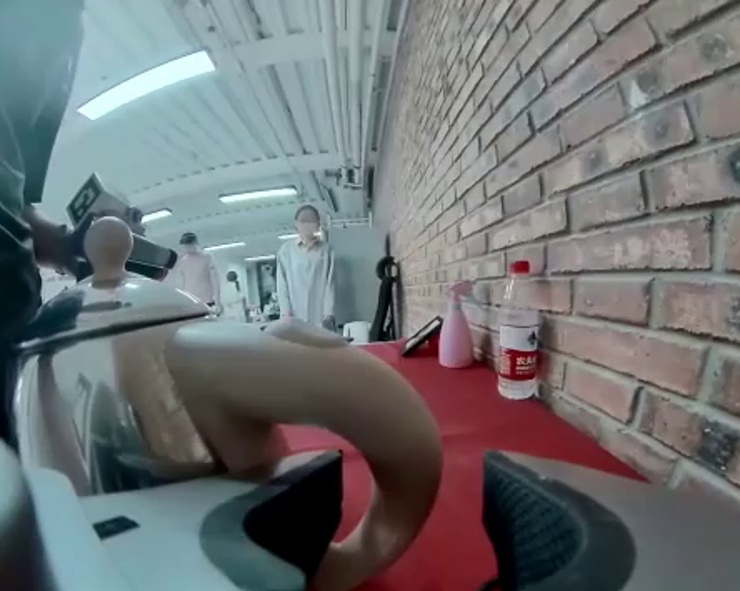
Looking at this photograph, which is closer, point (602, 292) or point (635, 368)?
point (635, 368)

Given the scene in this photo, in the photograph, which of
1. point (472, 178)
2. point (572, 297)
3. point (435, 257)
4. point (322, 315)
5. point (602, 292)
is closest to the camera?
point (602, 292)

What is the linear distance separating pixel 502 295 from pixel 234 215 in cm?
486.2

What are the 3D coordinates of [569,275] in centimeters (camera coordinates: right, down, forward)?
(27.1, -3.6, 28.5)

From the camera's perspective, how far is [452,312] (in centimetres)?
55.0

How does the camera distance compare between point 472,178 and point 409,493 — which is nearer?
point 409,493

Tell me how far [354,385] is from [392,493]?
4.5 cm

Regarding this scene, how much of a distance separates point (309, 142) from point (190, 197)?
2.10m

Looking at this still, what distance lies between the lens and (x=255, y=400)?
0.07 m

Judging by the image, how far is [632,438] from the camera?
15.9cm

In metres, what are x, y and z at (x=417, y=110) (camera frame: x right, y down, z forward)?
(0.186, -0.837, 1.010)

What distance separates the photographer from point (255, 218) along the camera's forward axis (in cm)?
431.0

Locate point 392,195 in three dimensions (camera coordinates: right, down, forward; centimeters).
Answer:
(16.1, -77.8, 191.8)

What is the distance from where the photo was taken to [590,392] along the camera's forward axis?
0.23 m

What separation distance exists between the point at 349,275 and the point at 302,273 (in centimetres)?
49.6

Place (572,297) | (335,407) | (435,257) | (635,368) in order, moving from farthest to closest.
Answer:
(435,257) > (572,297) > (635,368) > (335,407)

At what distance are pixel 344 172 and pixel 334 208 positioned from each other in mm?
1243

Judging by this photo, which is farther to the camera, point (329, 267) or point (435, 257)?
point (329, 267)

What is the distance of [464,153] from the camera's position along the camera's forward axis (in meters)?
0.60

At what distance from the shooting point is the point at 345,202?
4.32 m

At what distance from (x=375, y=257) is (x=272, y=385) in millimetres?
2209

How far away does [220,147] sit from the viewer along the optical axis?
2789mm

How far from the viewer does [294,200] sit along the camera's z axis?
428.3 centimetres
